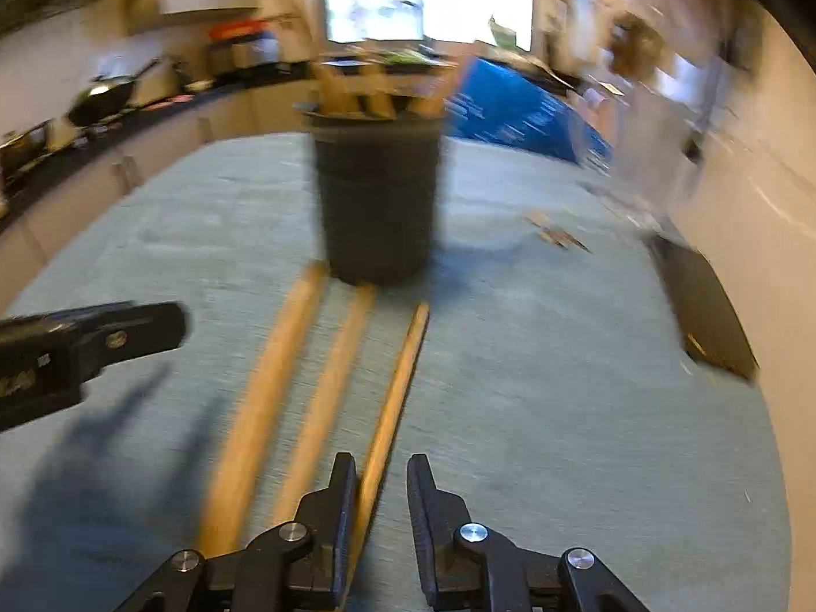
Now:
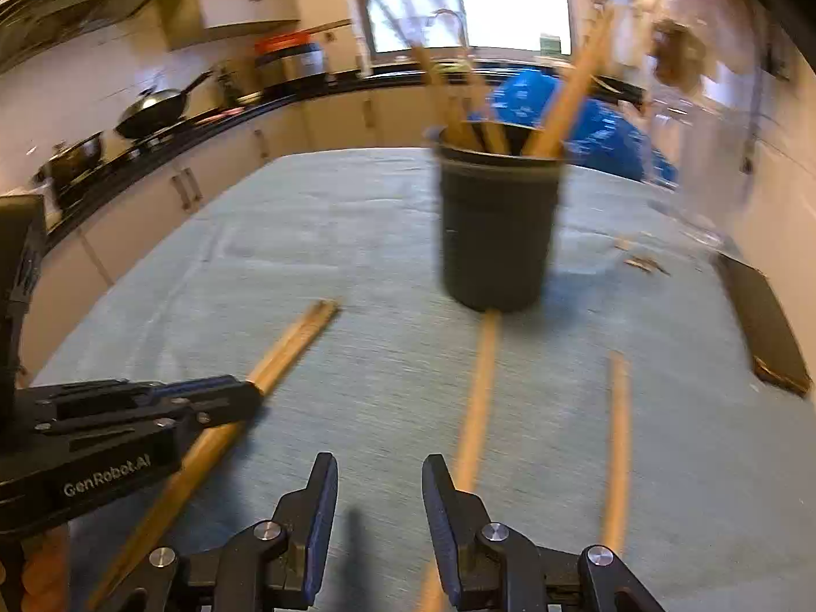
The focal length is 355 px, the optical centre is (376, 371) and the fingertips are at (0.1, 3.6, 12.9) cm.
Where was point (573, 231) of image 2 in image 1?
[481, 207]
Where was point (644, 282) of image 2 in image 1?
[556, 257]
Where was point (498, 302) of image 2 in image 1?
[373, 274]
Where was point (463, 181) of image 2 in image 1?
[332, 149]
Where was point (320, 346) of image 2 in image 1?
[196, 325]
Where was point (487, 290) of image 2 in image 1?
[362, 262]
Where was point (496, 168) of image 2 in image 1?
[360, 131]
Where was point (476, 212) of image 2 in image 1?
[348, 181]
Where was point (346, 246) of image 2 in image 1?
[244, 227]
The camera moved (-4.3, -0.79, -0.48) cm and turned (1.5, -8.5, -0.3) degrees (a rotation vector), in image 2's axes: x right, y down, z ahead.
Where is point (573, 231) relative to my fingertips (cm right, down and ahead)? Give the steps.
Same point in image 1: (481, 207)
Lens distortion: too large to triangulate
Depth by eye ≈ 25.8 cm
Right of the camera ≈ 17.3 cm
Down from the camera ≈ -12.2 cm
Offset = (right, down, depth) − fingertips = (17.3, -12.2, 25.8) − (0.1, 3.6, 12.9) = (17.2, -15.8, 12.9) cm
Would the fingertips close on that exact spot? no
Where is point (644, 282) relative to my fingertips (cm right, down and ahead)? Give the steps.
Same point in image 1: (556, 257)
Lens distortion: too large to triangulate
Depth by eye ≈ 20.7 cm
Right of the camera ≈ 20.5 cm
Down from the camera ≈ -6.8 cm
Offset = (right, down, depth) − fingertips = (20.5, -6.8, 20.7) − (0.1, 3.6, 12.9) = (20.4, -10.4, 7.8) cm
Would the fingertips close on that exact spot? no
